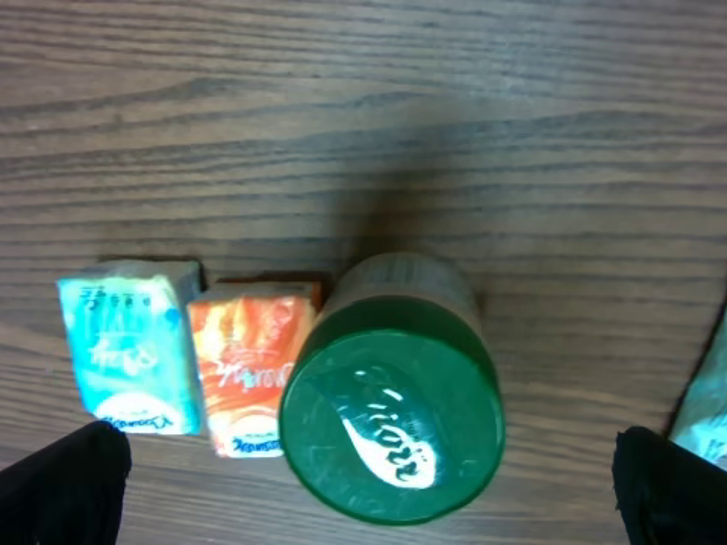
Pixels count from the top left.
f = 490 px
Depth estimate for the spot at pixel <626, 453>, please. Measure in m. 0.090m
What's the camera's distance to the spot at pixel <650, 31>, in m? 0.175m
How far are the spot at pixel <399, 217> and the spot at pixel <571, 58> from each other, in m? 0.089m
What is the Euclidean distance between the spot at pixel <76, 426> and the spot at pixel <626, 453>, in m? 0.264m
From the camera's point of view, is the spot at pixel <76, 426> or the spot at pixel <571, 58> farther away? the spot at pixel <76, 426>
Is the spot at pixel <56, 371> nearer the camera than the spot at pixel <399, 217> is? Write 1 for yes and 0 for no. 0
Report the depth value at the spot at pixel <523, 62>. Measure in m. 0.184m
